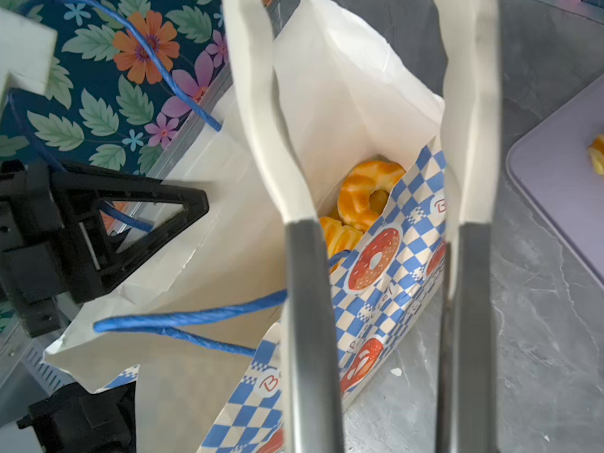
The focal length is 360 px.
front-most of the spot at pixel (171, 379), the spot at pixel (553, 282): the spot at pixel (171, 379)
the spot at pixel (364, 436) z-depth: 423 mm
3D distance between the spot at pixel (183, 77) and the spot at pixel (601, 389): 759 mm
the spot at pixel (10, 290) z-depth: 207 mm
